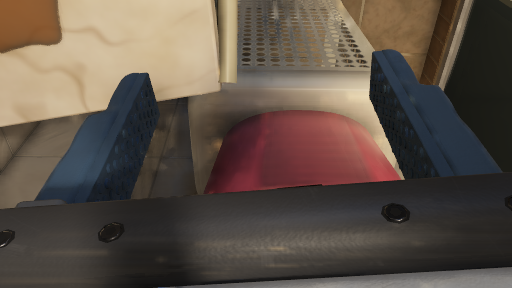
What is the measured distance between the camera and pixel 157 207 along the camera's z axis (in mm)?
78

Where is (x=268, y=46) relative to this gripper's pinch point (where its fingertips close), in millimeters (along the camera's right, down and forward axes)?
(22, -165, 632)

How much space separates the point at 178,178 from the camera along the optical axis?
0.926 meters

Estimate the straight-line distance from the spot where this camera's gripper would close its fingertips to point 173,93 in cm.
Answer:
26.3

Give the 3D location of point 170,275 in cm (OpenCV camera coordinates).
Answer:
(-1.4, 2.1, 6.5)

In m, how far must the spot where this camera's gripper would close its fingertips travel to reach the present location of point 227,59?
0.244

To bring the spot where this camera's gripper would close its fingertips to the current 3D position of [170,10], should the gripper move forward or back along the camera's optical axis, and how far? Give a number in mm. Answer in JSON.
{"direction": "forward", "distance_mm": 198}

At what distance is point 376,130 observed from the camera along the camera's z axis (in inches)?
27.69

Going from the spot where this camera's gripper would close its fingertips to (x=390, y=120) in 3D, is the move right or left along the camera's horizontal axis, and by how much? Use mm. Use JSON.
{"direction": "right", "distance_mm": 42}

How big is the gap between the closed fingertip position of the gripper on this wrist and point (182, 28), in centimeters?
23.3

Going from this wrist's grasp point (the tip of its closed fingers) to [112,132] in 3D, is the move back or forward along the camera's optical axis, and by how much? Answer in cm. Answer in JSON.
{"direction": "back", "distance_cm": 3.6}

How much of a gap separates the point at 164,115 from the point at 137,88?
101.3cm

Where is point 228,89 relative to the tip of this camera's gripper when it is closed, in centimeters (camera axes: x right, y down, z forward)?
(-4.6, -6.4, 49.4)

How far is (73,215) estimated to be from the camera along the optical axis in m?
0.079

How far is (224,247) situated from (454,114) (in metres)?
0.080

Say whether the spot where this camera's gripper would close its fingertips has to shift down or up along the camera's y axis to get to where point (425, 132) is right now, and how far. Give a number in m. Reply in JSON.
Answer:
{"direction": "down", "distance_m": 0.020}

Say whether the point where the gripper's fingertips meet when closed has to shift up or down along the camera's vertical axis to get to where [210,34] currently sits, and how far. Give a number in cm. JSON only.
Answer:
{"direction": "up", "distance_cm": 7.6}

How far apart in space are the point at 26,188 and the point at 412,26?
107.4cm

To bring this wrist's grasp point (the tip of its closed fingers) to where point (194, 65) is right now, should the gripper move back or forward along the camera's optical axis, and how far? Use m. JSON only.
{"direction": "forward", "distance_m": 0.229}

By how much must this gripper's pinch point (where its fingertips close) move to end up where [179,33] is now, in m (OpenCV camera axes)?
(-0.071, -0.077, 0.211)
